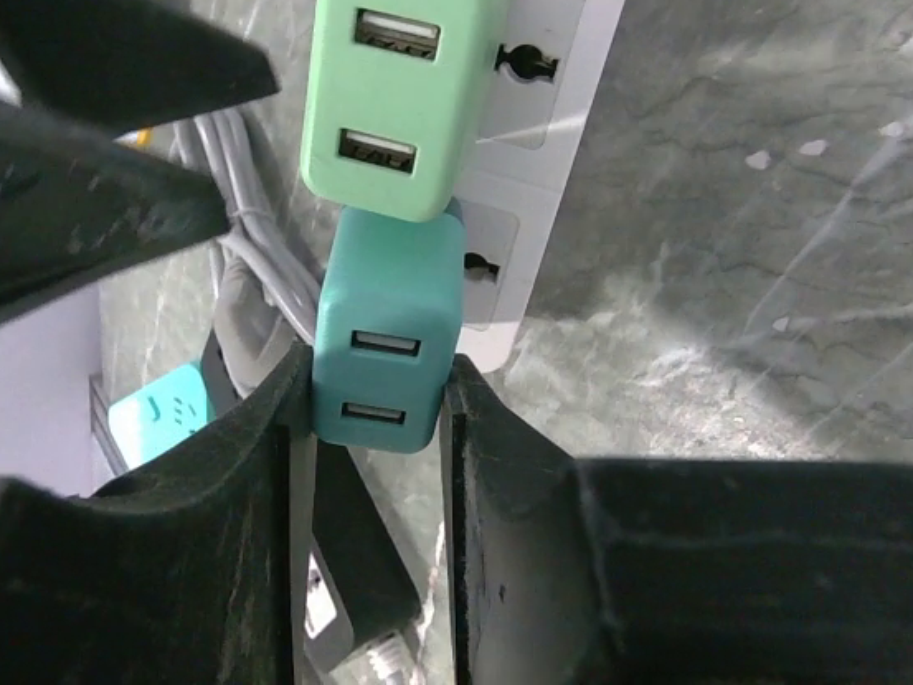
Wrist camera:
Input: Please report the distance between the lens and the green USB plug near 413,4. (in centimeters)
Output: About 10.7 centimeters.
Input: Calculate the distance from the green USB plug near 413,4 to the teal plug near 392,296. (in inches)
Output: About 2.0 inches.
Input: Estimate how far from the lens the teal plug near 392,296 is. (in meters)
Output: About 0.118 meters.
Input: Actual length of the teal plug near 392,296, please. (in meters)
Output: About 0.047 meters.
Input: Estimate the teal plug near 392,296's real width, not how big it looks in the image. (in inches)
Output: About 1.0 inches.
